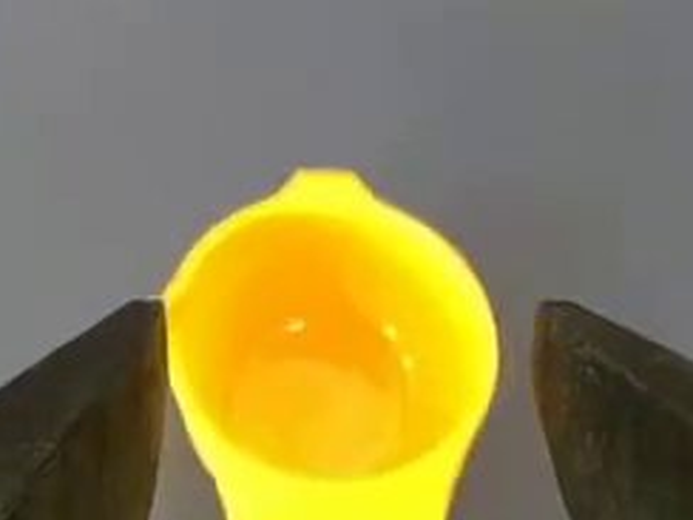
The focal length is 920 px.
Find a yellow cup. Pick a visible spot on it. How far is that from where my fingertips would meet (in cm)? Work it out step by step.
Where the fingertips would meet: at (355, 341), depth ≈ 11.0 cm
Yellow cup: at (333, 350), depth ≈ 23.0 cm
Ahead = object depth - fingertip depth = 23.0 - 11.0 = 12.0 cm
Right of the fingertips ≈ 0.6 cm
Down from the fingertips ≈ 2.3 cm
Total distance = √(ahead² + right² + down²) = √(12.0² + 0.6² + 2.3²) = 12.2 cm
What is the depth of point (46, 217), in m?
0.259
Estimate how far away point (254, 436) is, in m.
0.217
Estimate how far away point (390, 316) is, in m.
0.223
